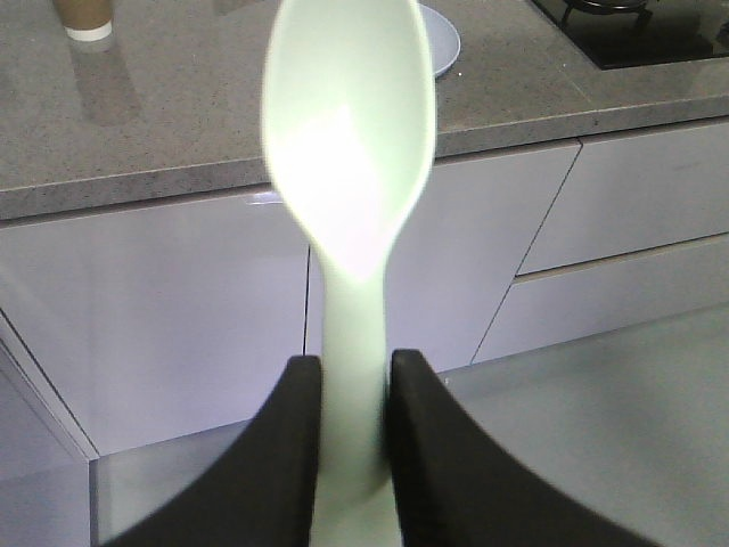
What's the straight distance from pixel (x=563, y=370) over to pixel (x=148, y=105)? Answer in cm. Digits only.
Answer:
119.7
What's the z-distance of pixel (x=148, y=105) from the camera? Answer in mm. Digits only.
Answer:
694
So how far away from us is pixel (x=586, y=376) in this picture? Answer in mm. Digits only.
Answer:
1443
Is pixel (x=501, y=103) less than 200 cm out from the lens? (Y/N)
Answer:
Y
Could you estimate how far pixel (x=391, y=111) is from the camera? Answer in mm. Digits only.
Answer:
135
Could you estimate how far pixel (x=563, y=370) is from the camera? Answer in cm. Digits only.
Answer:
144.8
